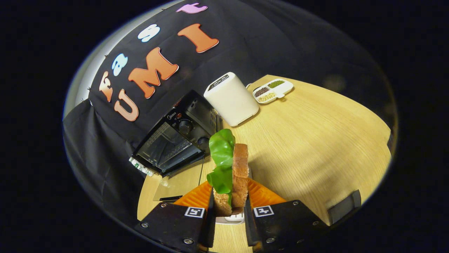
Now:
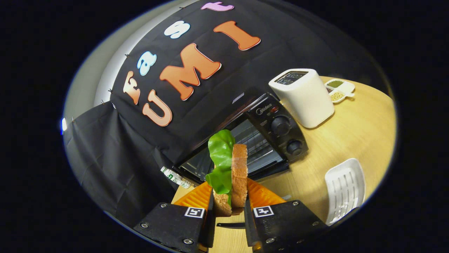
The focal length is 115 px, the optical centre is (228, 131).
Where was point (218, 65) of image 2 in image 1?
[175, 67]
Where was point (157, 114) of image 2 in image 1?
[126, 110]
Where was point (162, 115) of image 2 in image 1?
[130, 111]
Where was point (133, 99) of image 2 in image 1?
[107, 97]
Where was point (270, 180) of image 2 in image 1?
[196, 168]
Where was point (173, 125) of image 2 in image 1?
[139, 120]
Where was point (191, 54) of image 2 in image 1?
[154, 57]
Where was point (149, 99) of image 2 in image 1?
[119, 97]
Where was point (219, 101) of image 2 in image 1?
[175, 99]
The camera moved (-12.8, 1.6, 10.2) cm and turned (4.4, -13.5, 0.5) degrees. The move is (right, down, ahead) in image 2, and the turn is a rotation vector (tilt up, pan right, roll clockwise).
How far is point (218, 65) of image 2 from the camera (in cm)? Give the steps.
In image 1: (175, 67)
Lens distortion: too large to triangulate
Estimated depth: about 54.1 cm
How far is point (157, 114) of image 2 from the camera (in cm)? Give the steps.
In image 1: (126, 110)
Lens distortion: too large to triangulate
Estimated depth: about 76.3 cm
